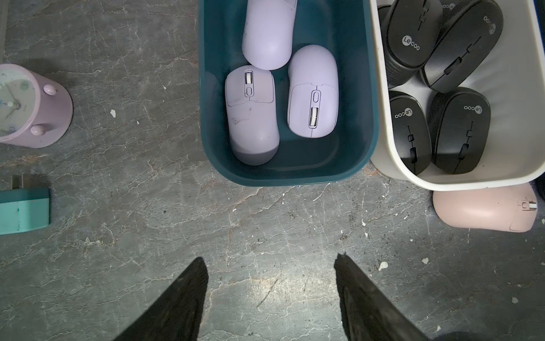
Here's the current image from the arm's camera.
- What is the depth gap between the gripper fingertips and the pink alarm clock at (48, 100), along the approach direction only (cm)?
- That'd be 16.0 cm.
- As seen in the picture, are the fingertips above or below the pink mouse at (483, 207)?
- In the picture, the fingertips are below the pink mouse at (483, 207).
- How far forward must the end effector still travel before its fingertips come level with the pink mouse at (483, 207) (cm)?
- That'd be 9.8 cm.
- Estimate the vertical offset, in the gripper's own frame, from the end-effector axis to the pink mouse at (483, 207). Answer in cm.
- For the arm to point straight at the pink mouse at (483, 207), its up/down shift in the end effector's frame is 4.3 cm down.
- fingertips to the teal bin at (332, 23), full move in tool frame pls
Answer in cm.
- The hand-frame displacement from the fingertips to the teal bin at (332, 23) is 7.7 cm right, 12.7 cm up and 23.1 cm forward.
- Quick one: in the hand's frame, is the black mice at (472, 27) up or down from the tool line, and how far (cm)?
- For the arm to point straight at the black mice at (472, 27), its up/down shift in the tool frame is 11.6 cm up.
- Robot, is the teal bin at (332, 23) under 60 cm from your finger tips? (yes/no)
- yes
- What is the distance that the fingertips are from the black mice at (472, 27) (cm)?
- That's about 29.0 cm.
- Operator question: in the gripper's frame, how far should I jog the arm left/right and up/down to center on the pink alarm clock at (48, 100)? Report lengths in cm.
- It's 25.3 cm left and 5.0 cm up in the gripper's frame.
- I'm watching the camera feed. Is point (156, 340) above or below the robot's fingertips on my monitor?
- In the shot, point (156, 340) is below the robot's fingertips.
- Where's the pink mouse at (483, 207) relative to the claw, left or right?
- Going by the photo, right.
